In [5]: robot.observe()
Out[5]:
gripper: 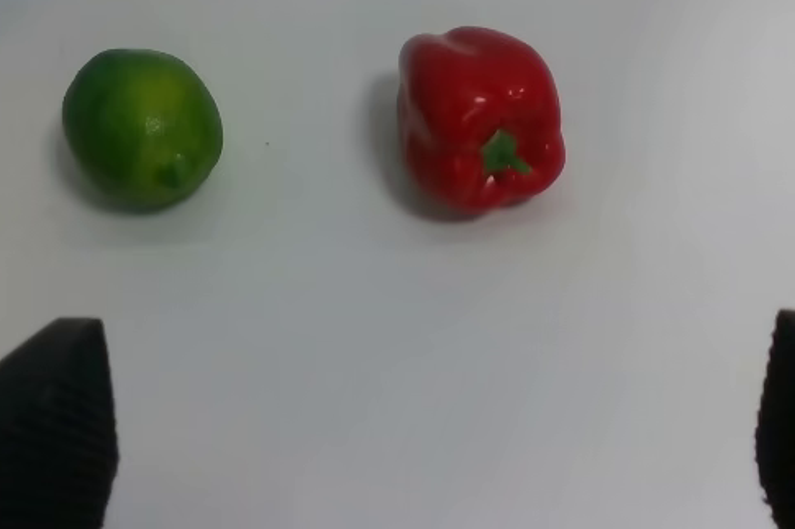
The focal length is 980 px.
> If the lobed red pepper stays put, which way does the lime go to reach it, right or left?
Right
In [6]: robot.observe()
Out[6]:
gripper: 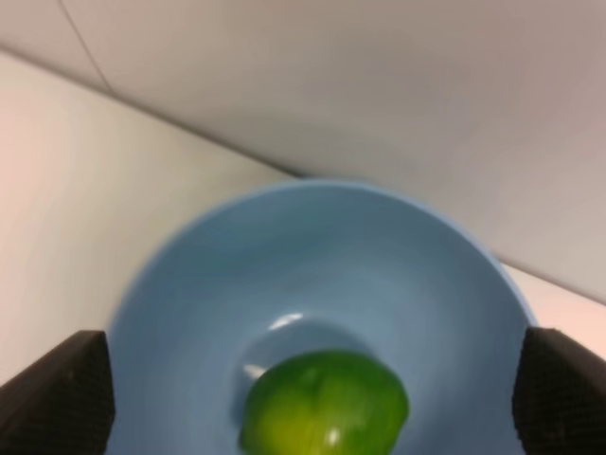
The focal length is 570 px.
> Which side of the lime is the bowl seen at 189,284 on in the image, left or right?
Left
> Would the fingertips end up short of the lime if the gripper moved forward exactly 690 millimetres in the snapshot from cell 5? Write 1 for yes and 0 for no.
0
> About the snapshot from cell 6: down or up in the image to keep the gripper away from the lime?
Up
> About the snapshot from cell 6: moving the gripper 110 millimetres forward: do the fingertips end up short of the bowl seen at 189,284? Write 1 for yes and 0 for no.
1
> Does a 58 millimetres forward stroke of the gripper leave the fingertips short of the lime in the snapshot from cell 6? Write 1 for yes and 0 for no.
1
